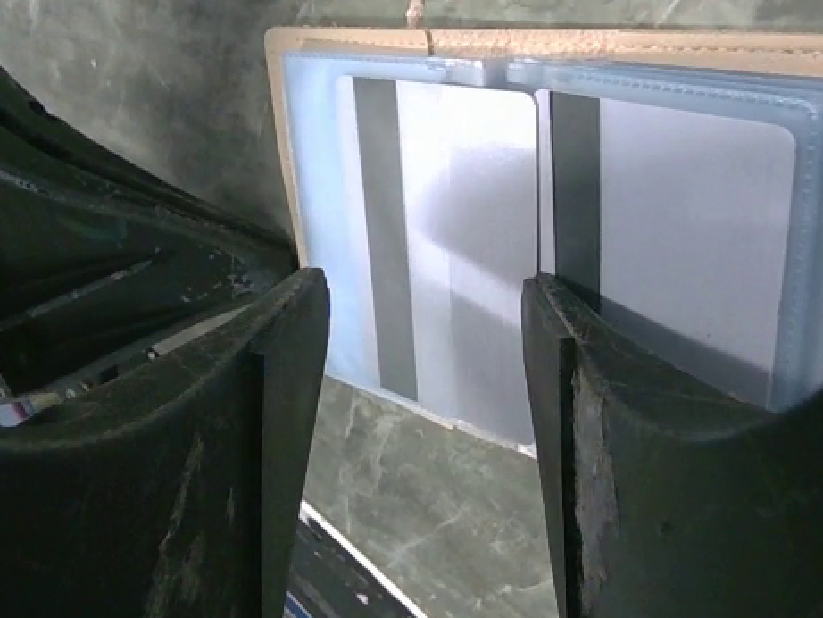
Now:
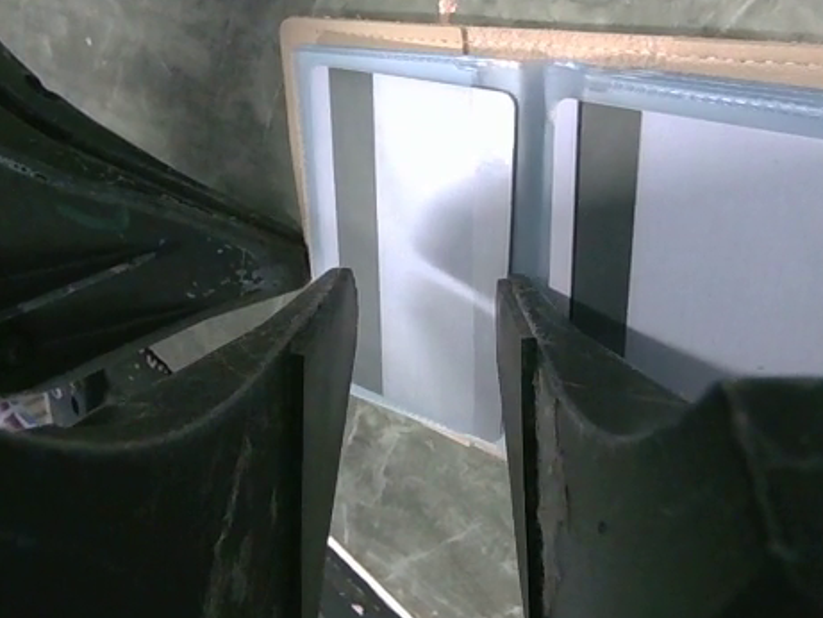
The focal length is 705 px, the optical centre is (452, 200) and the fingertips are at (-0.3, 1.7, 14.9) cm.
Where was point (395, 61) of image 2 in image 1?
[372, 64]
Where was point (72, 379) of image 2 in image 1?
[80, 379]
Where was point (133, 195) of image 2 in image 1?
[128, 207]
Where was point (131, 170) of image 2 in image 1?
[126, 184]
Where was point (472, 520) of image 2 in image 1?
[462, 503]
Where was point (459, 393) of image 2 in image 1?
[448, 380]
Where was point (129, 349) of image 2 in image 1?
[130, 350]
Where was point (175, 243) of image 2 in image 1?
[169, 251]
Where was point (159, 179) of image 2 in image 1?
[153, 192]
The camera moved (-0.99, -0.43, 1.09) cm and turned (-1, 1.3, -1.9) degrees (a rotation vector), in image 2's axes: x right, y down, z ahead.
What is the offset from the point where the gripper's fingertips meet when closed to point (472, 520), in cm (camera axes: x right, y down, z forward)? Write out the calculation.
In image 1: (462, 503)
Lens distortion: small
With the camera's turn undone = (462, 503) rotated by (1, -1.3, 1.9) degrees = (436, 488)
Disparity in x = 436 − 472 = -36 px
Pixels from centre = 436 − 452 = -16 px
Depth = (focal length × move right − pixels from centre × move ahead) ÷ disparity = (705 × (-0.99) − (-16) × 1.09) ÷ (-36) = (-697.95 − (-17.44)) ÷ (-36) = -680.51 ÷ (-36) = 18.9 cm
Right of the camera = (x − centre x) × depth ÷ focal length = (472 − 452) × 18.9 ÷ 705 = 0.5 cm
Down from the camera = (y − centre y) × depth ÷ focal length = (520 − 200) × 18.9 ÷ 705 = 8.6 cm
From the fingertips = (right, down, depth) − fingertips = (0.5, 8.6, 18.9) − (-0.3, 1.7, 14.9) = (0.8, 6.9, 4.0) cm
Between the fingers? no
